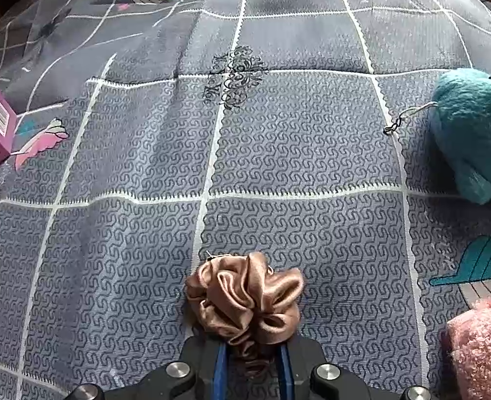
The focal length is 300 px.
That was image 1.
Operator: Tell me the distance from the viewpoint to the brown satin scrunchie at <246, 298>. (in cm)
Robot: 9.2
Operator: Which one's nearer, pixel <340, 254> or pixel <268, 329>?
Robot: pixel <268, 329>
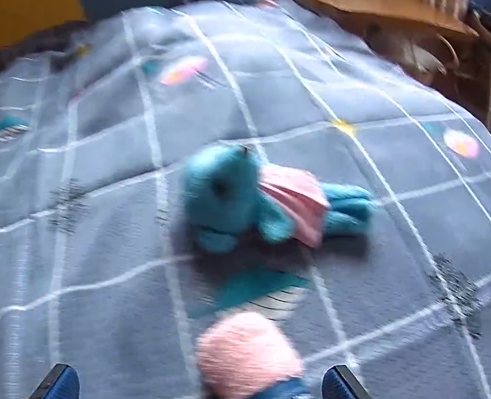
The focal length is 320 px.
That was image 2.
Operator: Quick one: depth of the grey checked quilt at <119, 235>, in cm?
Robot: 26.3
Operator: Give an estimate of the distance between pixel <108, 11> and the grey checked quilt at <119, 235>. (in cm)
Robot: 70.4
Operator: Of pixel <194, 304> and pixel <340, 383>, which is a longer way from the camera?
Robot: pixel <194, 304>
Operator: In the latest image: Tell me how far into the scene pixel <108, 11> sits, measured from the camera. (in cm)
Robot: 66.7
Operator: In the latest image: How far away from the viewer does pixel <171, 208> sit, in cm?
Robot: 27.7
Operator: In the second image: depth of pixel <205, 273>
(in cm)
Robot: 23.7
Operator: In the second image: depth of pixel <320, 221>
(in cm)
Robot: 24.0
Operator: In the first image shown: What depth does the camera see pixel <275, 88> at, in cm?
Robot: 19.5
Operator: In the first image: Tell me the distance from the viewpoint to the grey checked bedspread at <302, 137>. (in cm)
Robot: 17.0
